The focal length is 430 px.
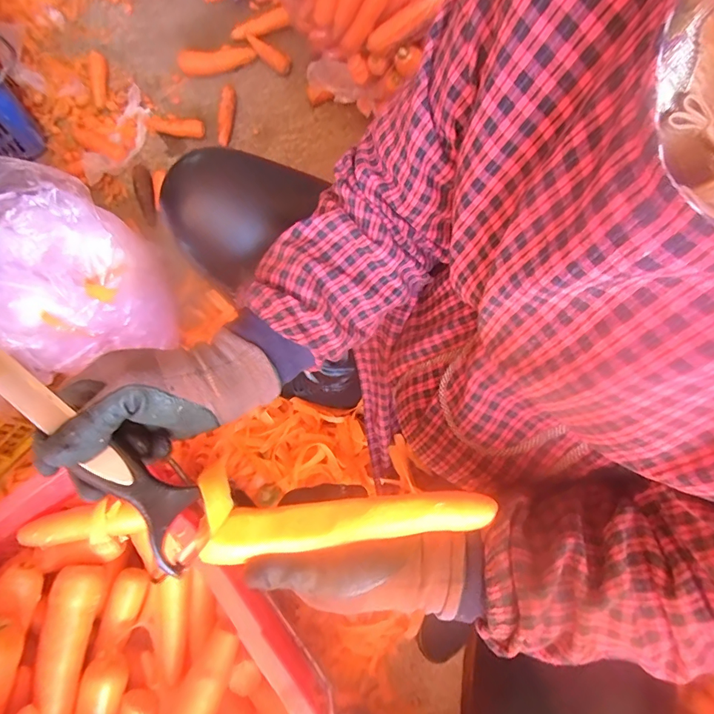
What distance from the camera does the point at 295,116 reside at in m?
1.043

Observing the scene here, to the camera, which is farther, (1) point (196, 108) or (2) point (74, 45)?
(2) point (74, 45)

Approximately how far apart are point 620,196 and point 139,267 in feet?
2.072

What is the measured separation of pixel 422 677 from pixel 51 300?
76.6cm

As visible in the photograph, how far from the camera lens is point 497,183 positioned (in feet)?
0.801

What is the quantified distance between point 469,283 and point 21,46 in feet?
4.917

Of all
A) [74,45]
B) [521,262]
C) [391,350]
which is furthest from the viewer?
[74,45]

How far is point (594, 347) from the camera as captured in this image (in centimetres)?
20.9

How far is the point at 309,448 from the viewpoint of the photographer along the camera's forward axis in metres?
0.681

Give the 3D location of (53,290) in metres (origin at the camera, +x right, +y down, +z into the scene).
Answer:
(-0.405, -0.088, 0.579)

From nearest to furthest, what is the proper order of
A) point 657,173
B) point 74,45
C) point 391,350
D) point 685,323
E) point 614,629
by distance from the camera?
point 657,173, point 685,323, point 614,629, point 391,350, point 74,45

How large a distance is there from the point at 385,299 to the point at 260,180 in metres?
0.216

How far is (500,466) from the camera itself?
0.370m

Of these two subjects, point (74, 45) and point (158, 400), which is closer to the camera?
point (158, 400)

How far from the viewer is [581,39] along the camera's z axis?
18.9 cm

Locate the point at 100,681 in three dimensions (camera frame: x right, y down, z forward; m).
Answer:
(-0.274, 0.347, 0.465)

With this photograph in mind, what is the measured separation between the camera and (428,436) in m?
0.403

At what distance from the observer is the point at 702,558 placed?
0.257 metres

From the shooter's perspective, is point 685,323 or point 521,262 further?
point 521,262

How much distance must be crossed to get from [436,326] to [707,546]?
24.3cm

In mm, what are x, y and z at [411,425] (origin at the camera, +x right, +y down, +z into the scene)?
(52, 65, 416)

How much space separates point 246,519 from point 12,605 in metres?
0.350

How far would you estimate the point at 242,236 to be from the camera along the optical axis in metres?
0.471
